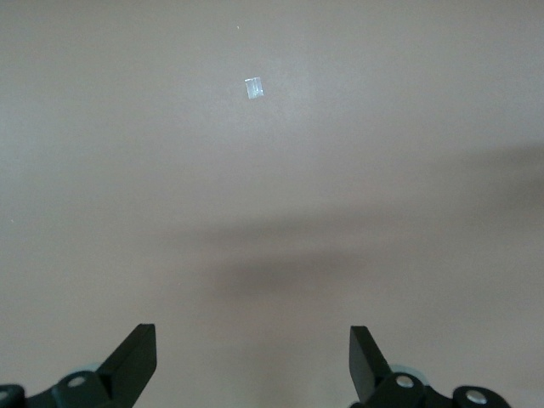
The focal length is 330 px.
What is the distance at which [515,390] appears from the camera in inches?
24.32

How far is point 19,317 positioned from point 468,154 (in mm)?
846

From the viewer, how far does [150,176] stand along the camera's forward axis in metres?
0.55

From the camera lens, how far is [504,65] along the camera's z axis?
1.667 feet

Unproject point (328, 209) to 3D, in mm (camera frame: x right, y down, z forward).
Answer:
(91, 3, 557)

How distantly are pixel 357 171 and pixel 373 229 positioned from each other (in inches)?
4.07

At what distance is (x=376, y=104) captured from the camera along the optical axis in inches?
20.58

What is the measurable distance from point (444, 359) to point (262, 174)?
1.576ft

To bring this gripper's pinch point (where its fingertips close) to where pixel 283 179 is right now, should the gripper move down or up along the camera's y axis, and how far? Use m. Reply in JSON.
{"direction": "up", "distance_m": 0.109}

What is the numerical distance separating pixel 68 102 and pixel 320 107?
0.41 meters

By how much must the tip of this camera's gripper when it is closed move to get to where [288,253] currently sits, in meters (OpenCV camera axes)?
(0.034, 0.018, 0.409)

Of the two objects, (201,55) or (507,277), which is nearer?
(201,55)

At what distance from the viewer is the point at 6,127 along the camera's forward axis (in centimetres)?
54.0

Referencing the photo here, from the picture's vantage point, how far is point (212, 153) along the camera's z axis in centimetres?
54.2

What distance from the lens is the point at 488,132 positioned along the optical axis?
0.53 meters

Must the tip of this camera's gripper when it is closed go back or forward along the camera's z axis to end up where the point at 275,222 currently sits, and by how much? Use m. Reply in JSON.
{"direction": "forward", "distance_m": 0.399}

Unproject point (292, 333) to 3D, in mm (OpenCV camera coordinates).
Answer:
(33, 231, 603)

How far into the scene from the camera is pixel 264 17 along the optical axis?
19.72 inches

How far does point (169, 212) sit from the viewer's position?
1.846 feet

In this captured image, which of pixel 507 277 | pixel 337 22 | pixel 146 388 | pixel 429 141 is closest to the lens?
pixel 337 22

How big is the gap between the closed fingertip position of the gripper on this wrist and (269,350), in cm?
49.1

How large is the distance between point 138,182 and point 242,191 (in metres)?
0.18

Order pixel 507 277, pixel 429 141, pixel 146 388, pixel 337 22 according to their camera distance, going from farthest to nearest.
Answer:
pixel 146 388, pixel 507 277, pixel 429 141, pixel 337 22

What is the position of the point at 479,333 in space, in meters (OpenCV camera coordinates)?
(0.375, 0.230, 0.596)

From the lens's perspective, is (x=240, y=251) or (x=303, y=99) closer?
(x=303, y=99)

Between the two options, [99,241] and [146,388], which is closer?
[99,241]

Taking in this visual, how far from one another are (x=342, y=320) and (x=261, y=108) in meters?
0.40
